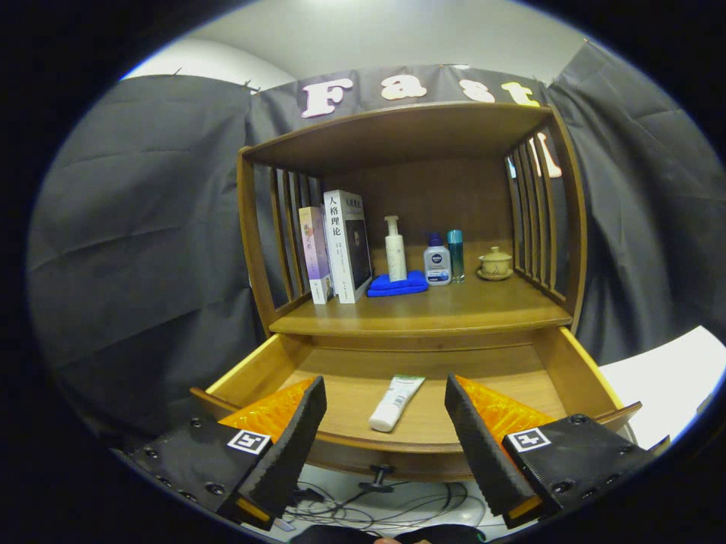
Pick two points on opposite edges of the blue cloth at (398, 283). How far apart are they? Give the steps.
Physical size ≈ 12.5 cm
Edges: (369, 287), (425, 280)
Apparent size = sqrt((425 - 369)^2 + (287 - 280)^2) = 56 px
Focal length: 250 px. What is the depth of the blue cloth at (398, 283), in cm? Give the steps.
Depth = focal length * physical size / apparent size = 250 * 12.5 / 56 = 55.8 cm
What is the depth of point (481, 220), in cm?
61.8
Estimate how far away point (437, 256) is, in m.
0.553
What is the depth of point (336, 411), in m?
0.333
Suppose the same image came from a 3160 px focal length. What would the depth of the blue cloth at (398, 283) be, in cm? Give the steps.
Depth = focal length * physical size / apparent size = 3160 * 12.5 / 56 = 705.4 cm
